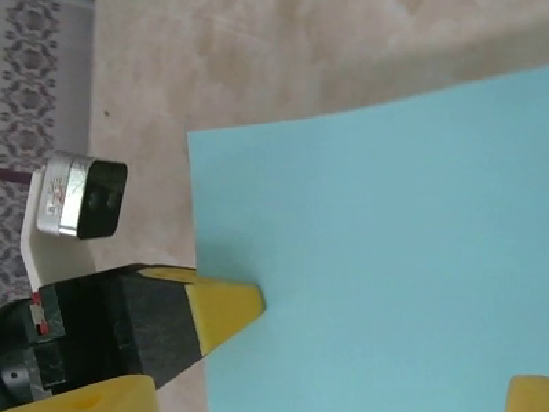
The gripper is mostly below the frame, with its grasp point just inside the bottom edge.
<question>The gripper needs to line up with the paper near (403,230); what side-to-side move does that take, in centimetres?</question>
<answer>For the paper near (403,230): 3.1 centimetres to the right.</answer>
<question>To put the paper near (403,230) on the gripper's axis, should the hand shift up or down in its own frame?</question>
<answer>For pointing at the paper near (403,230), the required vertical shift in the gripper's frame is down.</answer>
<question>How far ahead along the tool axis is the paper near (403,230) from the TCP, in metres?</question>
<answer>That'd be 0.131 metres.</answer>
